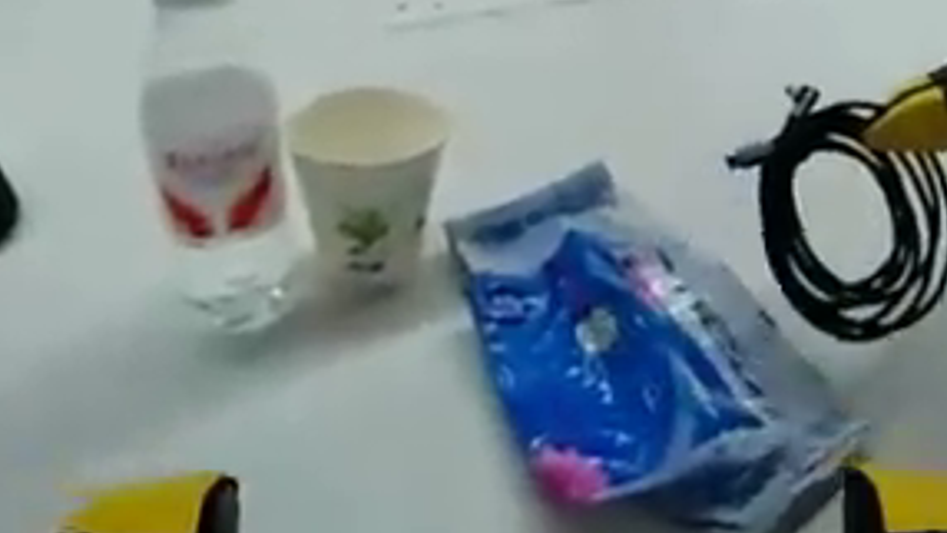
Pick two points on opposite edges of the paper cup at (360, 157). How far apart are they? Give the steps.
Real span ≈ 9.5 cm
Opposite edges: (334, 277), (377, 86)
Apparent span = √((377 − 334)² + (277 − 86)²) = 196 px
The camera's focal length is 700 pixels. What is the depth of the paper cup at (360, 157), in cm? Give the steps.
Distance from the camera = focal length × real span / apparent span = 700 × 9.5 / 196 = 33.9 cm
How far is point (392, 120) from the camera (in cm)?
32.7
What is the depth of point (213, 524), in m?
0.09
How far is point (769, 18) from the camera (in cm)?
73.8
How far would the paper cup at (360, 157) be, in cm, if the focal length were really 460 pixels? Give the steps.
Distance from the camera = focal length × real span / apparent span = 460 × 9.5 / 196 = 22.3 cm
